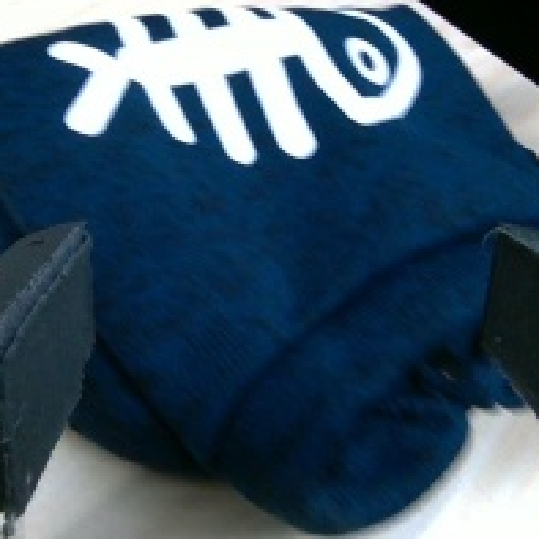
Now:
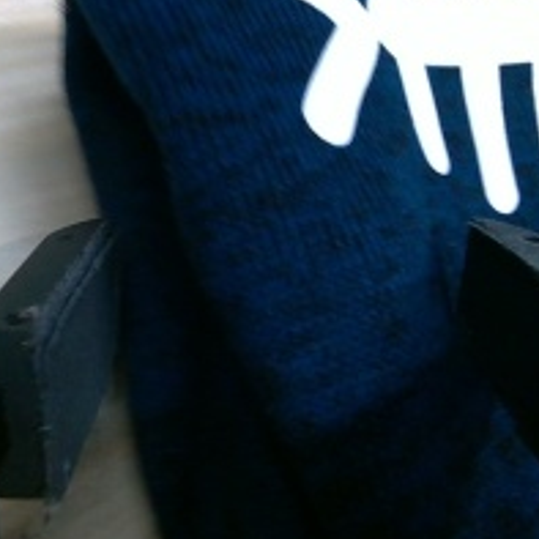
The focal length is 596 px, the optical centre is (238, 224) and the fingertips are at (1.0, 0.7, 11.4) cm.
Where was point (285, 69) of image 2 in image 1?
[55, 101]
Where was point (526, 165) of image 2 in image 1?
[258, 133]
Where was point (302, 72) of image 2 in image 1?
[66, 100]
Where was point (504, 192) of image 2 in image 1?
[243, 151]
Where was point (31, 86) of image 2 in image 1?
out of view
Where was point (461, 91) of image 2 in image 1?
[197, 96]
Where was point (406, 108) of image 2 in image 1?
[152, 110]
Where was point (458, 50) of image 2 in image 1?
[189, 71]
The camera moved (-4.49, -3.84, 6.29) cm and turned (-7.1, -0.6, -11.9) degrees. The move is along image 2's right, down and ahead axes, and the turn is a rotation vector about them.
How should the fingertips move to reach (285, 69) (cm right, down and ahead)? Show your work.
Match in image 1: (55, 101)
Lens distortion: small
With the camera's turn undone = (55, 101) rotated by (7.1, 0.6, 11.9) degrees = (93, -14)
Shift in x = 93 - 285 = -192 px
Pixels from centre = 93 - 238 = -145 px
Depth = (focal length · move right - pixels from centre · move ahead) / shift = (596 · (-4.49) - (-145) · 6.29) / (-192) = (-2676.04 - (-912.05)) / (-192) = -1763.99 / (-192) = 9.2 cm
Right of the camera = (x - centre x) · depth / focal length = (285 - 238) · 9.2 / 596 = 0.7 cm
Down from the camera = (y - centre y) · depth / focal length = (69 - 224) · 9.2 / 596 = -2.4 cm
From the fingertips = (right, down, depth) - fingertips = (0.7, -2.4, 9.2) - (1.0, 0.7, 11.4) = (-0.3, -3.1, -2.2) cm
Would the fingertips close on that exact spot? no
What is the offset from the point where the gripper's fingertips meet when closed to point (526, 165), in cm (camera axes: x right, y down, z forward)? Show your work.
Match in image 1: (258, 133)
Lens distortion: small
With the camera's turn undone = (258, 133) rotated by (7.1, 0.6, 11.9) degrees = (291, 63)
Shift in x = 291 - 526 = -235 px
Pixels from centre = 291 - 238 = 53 px
Depth = (focal length · move right - pixels from centre · move ahead) / shift = (596 · (-4.49) - 53 · 6.29) / (-235) = (-2676.04 - 333.37) / (-235) = -3009.41 / (-235) = 12.8 cm
Right of the camera = (x - centre x) · depth / focal length = (526 - 238) · 12.8 / 596 = 6.2 cm
Down from the camera = (y - centre y) · depth / focal length = (165 - 224) · 12.8 / 596 = -1.3 cm
From the fingertips = (right, down, depth) - fingertips = (6.2, -1.3, 12.8) - (1.0, 0.7, 11.4) = (5.2, -2.0, 1.4) cm
Would the fingertips close on that exact spot? no
